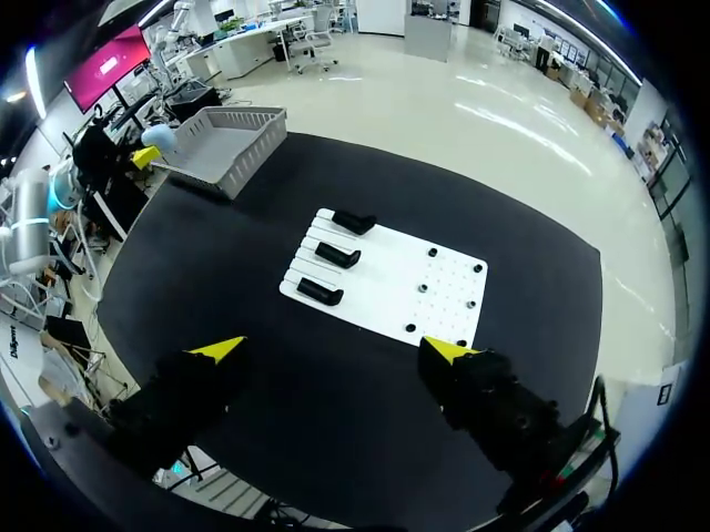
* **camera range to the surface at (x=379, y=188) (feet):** 1.3
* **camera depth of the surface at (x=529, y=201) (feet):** 4.0
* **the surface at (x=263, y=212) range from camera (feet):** 1.3
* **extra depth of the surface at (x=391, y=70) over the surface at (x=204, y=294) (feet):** 5.9
